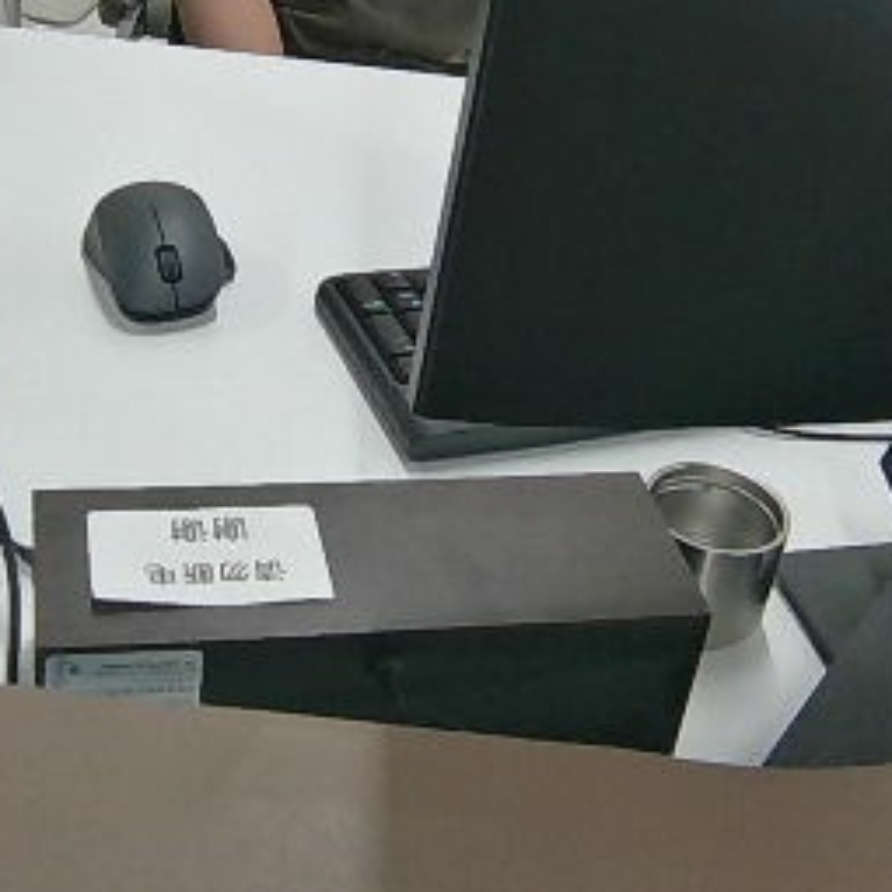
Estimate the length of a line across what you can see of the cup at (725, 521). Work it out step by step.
Real span ≈ 6.3 cm
Opposite edges: (703, 464), (761, 614)
Apparent span = √((761 − 703)² + (614 − 464)²) = 161 px
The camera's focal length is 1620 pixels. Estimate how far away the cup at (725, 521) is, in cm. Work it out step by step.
Depth = focal length × real span ÷ apparent span = 1620 × 6.3 ÷ 161 = 63.4 cm
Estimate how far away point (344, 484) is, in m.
0.591
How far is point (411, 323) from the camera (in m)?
0.782
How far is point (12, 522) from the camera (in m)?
0.660
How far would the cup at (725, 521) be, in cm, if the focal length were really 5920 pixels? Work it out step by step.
Depth = focal length × real span ÷ apparent span = 5920 × 6.3 ÷ 161 = 231.7 cm
